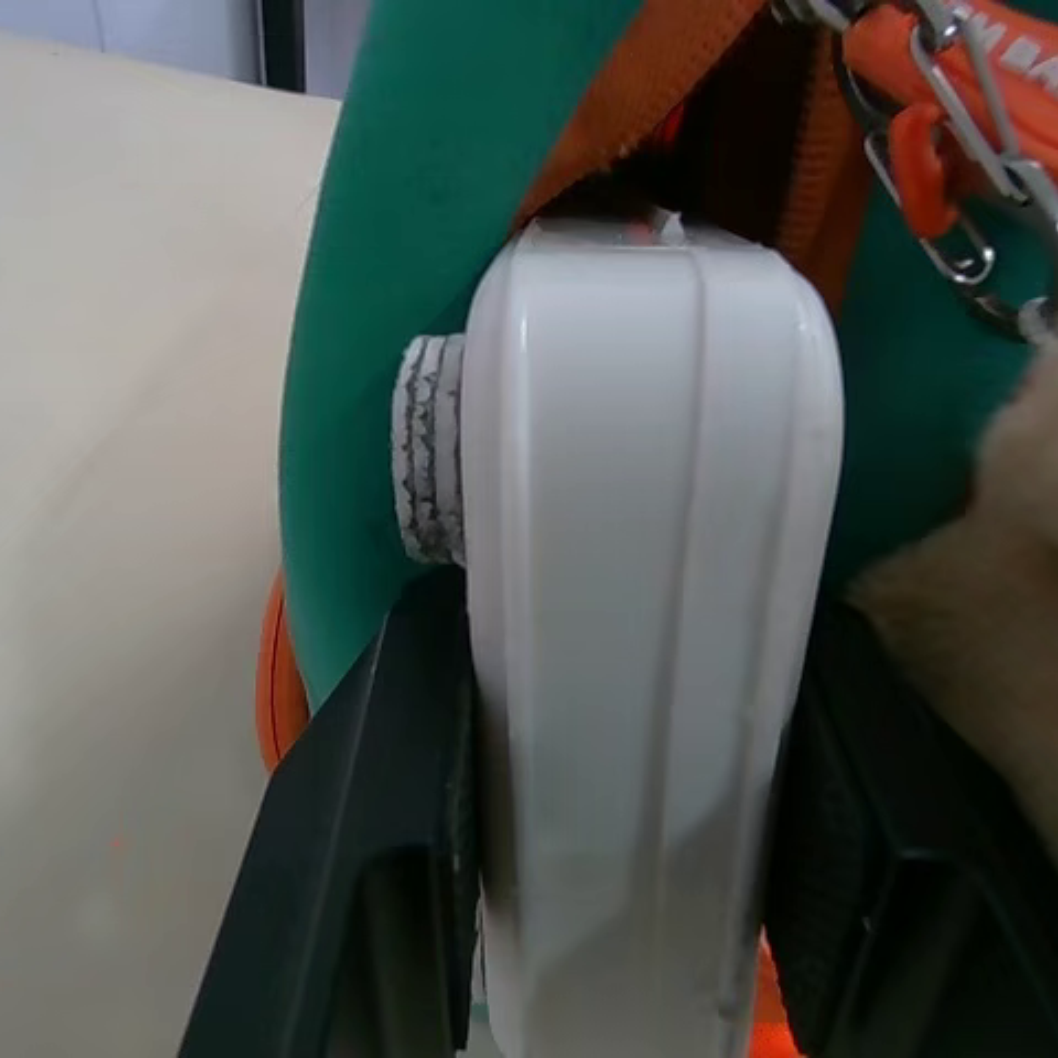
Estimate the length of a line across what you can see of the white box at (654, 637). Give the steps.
True span: about 2.6 cm
Edges: (472, 637), (807, 637)
Apparent span = 807 - 472 = 335 px
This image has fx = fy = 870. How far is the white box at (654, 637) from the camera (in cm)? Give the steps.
Distance from the camera = focal length * true span / apparent span = 870 * 2.6 / 335 = 6.8 cm
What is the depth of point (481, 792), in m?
0.07
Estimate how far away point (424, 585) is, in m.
0.08
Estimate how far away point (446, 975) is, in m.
0.06
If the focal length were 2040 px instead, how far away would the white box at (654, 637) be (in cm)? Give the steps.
Distance from the camera = focal length * true span / apparent span = 2040 * 2.6 / 335 = 15.8 cm
